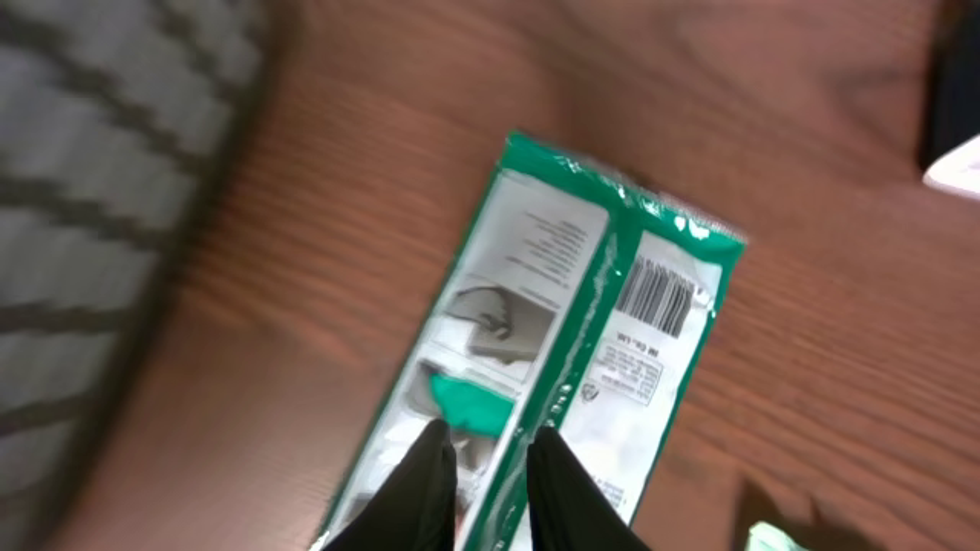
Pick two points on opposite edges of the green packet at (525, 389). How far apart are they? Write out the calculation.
Real span ≈ 13.2 cm
Endpoints: (417, 337), (657, 453)
Span in pixels = sqrt((657 - 417)^2 + (453 - 337)^2) = 267 px
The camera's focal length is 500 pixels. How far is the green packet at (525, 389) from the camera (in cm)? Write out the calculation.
Depth = focal length * real span / span in pixels = 500 * 13.2 / 267 = 24.7 cm
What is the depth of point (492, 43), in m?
0.287
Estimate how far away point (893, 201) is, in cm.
28.8
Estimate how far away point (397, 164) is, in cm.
27.1
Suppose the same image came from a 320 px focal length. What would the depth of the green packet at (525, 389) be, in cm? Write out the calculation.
Depth = focal length * real span / span in pixels = 320 * 13.2 / 267 = 15.8 cm
